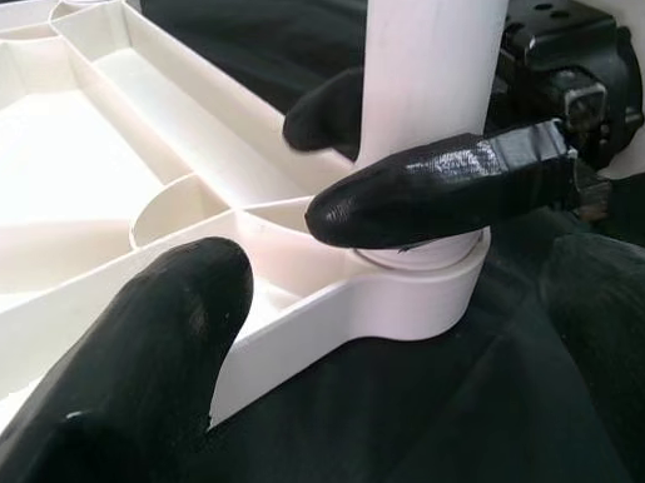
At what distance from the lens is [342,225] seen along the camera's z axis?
13.5cm

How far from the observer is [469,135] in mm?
128

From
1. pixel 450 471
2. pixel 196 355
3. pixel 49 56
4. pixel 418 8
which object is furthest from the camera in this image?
pixel 49 56

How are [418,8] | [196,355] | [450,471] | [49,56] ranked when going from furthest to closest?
[49,56] → [450,471] → [418,8] → [196,355]

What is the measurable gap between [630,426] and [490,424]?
4.62 inches

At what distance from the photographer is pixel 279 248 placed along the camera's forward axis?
0.596ft

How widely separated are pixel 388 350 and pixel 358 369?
0.049 ft

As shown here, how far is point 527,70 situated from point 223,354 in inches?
4.58

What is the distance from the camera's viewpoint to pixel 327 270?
0.592 feet

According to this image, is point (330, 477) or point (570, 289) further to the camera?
point (330, 477)

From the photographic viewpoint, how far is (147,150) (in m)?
0.249

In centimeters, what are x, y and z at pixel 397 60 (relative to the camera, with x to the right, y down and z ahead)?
(1.9, -4.6, 12.7)

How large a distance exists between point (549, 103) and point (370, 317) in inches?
3.75

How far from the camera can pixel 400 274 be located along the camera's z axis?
0.174 metres

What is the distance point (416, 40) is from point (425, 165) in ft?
0.101

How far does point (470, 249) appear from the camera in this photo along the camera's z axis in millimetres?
176

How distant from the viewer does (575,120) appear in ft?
0.438

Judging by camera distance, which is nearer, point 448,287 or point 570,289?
point 570,289

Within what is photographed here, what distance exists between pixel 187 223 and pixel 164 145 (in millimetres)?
48

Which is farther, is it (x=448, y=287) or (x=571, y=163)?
(x=448, y=287)

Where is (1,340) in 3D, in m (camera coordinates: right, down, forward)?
(-0.091, 0.028, 0.151)

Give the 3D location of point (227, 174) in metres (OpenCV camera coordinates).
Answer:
(-0.044, -0.031, 0.241)

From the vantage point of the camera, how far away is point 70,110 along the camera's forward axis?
0.985 ft
